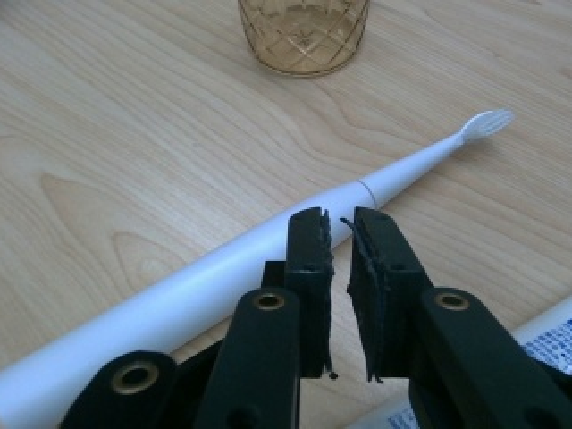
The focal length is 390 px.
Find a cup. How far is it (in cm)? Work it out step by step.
Pixel: (302, 31)
Opposite edges: (247, 38), (361, 38)
Size in the image = 361 − 247 = 114 px
True size ≈ 6.4 cm
Distance = focal length × true size ÷ size in the image = 390 × 6.4 ÷ 114 = 21.9 cm
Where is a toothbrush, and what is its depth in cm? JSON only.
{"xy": [195, 286], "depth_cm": 14.4}
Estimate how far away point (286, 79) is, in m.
0.22
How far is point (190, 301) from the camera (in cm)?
14.3
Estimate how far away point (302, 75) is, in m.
0.22
